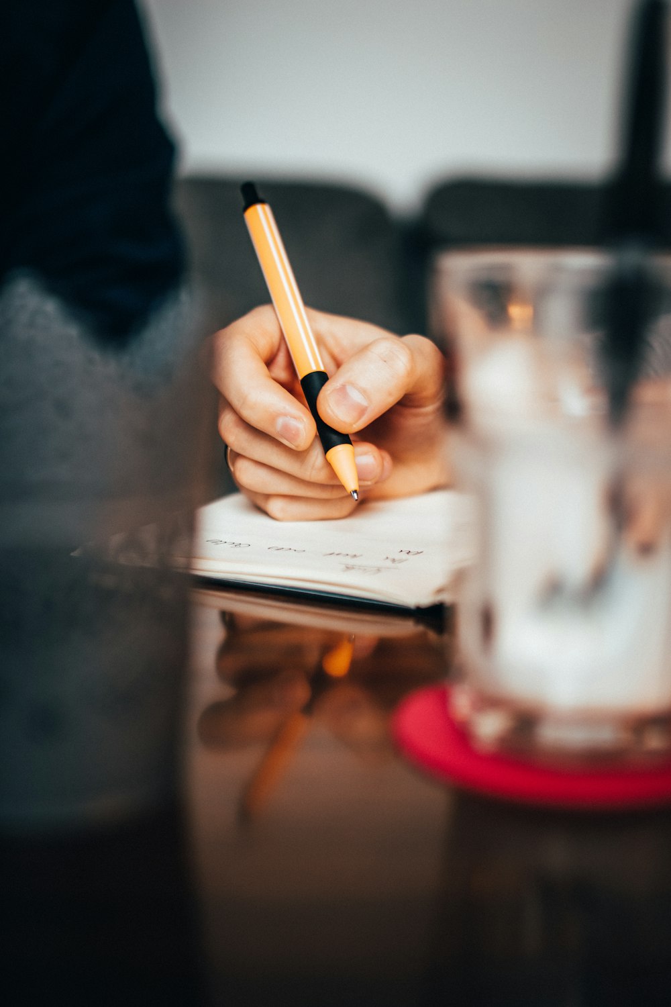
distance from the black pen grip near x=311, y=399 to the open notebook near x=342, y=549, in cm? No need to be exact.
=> About 7 centimeters.
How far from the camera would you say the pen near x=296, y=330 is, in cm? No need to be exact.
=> Roughly 49 centimeters.
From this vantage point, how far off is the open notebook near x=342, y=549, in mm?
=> It's about 444 millimeters away.
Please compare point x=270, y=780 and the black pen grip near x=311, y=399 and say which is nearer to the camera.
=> The closer one is point x=270, y=780.
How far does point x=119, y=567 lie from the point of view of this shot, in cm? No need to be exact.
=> About 29 centimeters from the camera.
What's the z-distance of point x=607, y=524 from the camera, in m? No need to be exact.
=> 0.29 meters, roughly.
